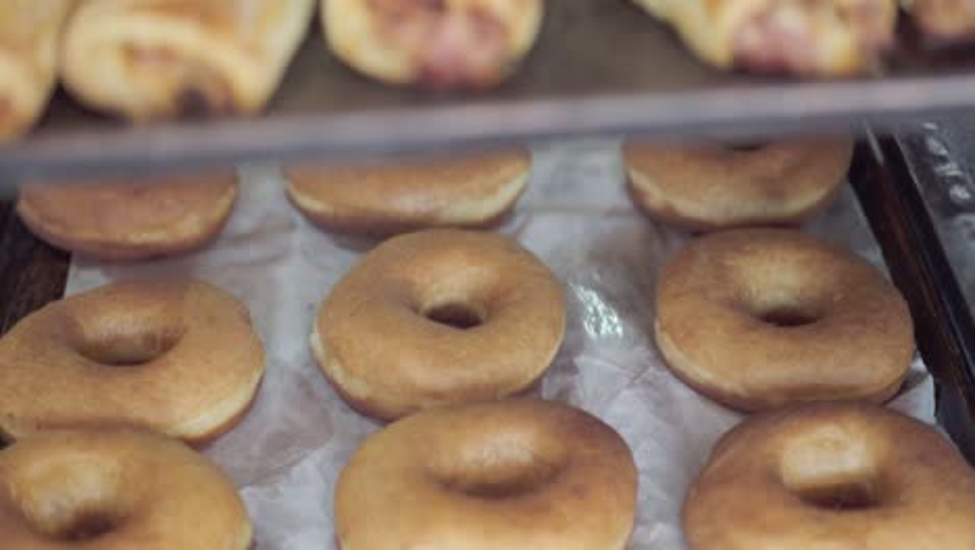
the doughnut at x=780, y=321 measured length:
93 millimetres
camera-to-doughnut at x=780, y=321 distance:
763 millimetres
